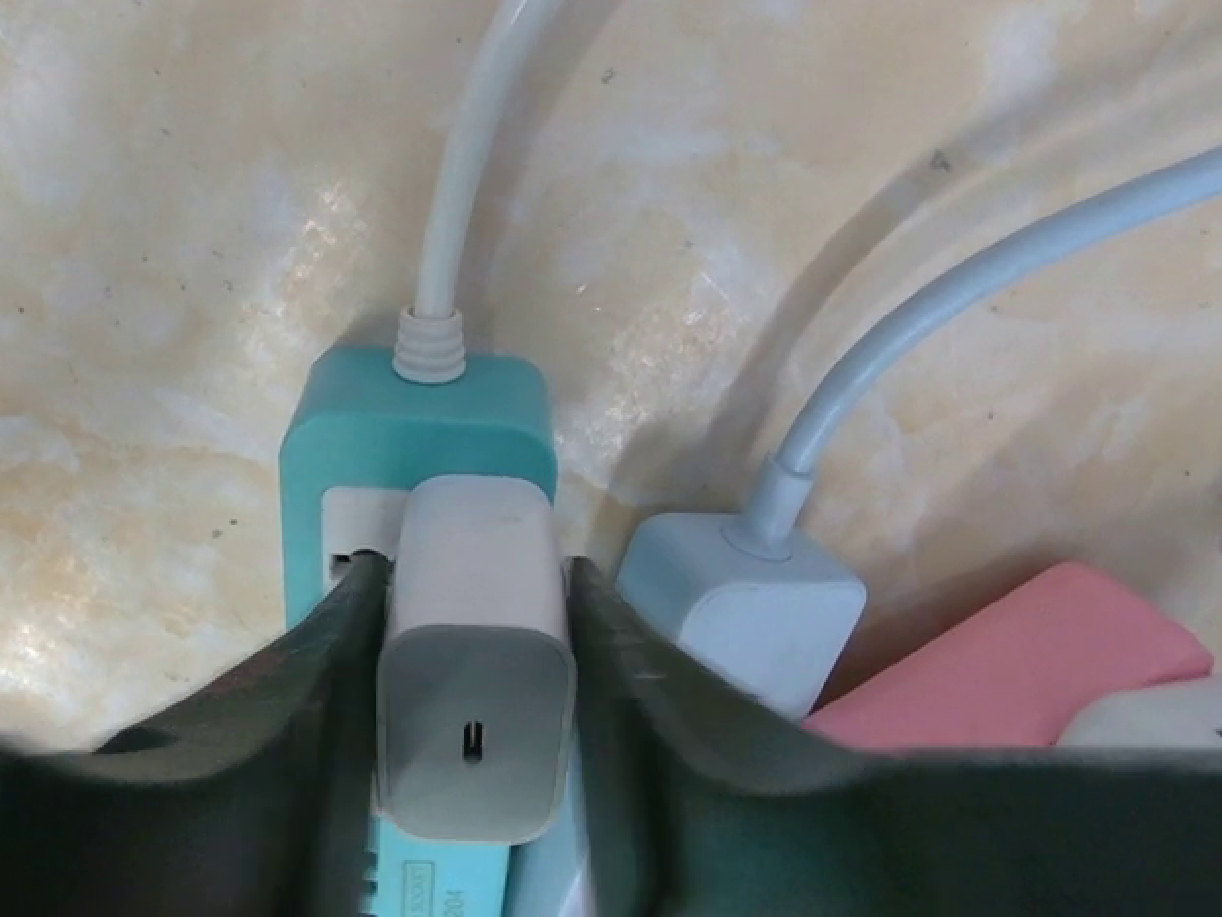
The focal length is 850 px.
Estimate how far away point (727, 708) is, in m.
0.083
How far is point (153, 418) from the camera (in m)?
0.175
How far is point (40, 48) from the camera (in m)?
0.143
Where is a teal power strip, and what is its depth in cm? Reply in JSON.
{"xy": [384, 432], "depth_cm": 14.5}
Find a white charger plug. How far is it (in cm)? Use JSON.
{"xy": [476, 673], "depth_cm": 11.7}
